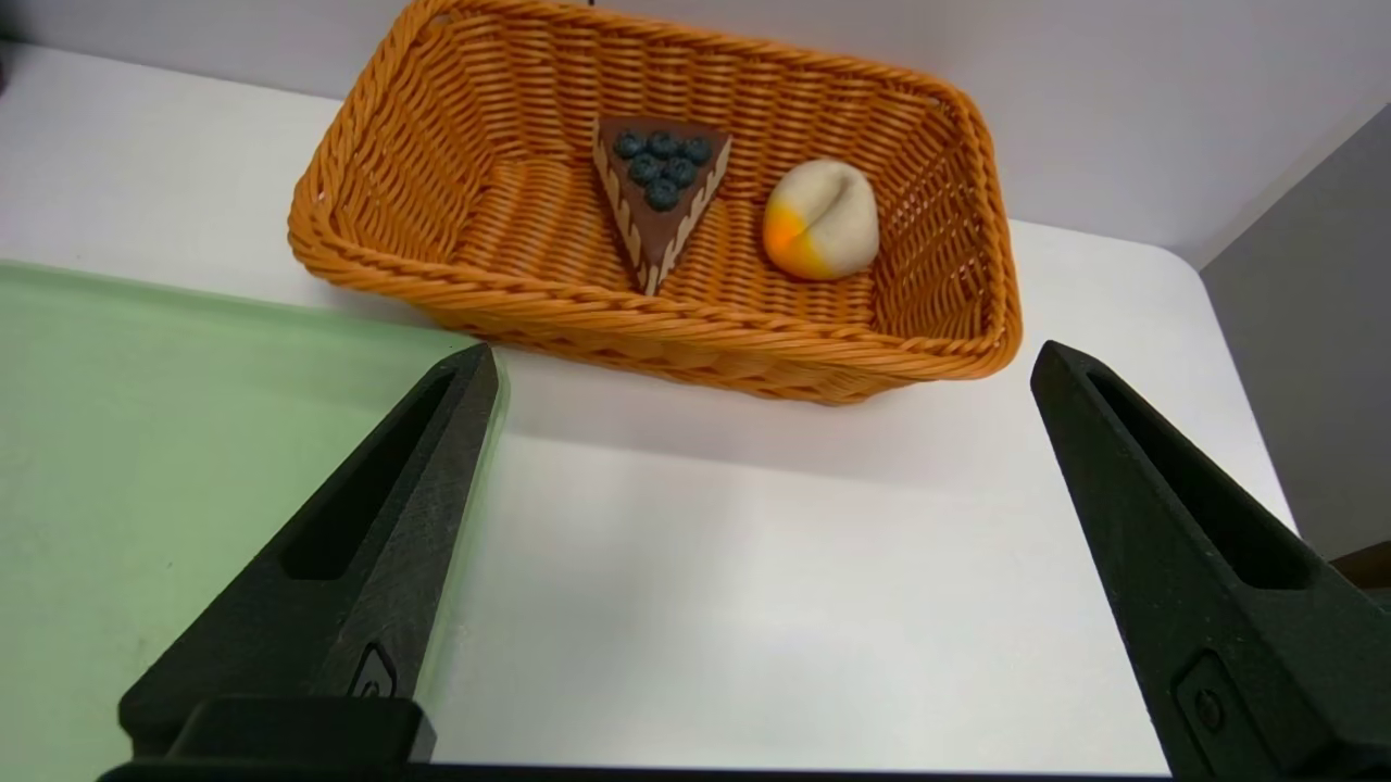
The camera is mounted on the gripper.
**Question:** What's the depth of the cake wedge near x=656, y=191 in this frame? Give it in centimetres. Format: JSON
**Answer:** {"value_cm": 33.7}

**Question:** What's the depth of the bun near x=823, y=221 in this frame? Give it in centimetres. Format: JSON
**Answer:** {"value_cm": 36.5}

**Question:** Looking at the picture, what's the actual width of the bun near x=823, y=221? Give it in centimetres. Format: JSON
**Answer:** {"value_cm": 5.9}

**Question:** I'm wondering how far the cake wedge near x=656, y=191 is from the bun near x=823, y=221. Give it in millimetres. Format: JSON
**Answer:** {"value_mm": 89}

